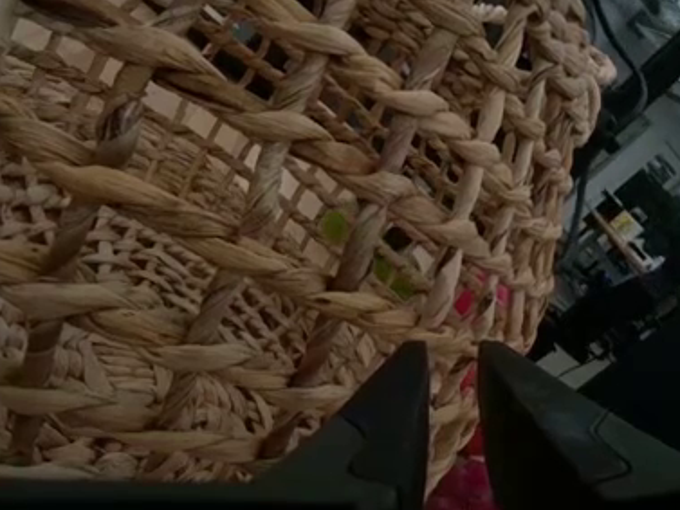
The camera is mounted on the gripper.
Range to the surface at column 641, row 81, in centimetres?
~69.5 centimetres

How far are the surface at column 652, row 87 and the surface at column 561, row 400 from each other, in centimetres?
~76.2 centimetres

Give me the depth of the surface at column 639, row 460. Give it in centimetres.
~5.9 centimetres

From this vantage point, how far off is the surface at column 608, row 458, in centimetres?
~6.0 centimetres

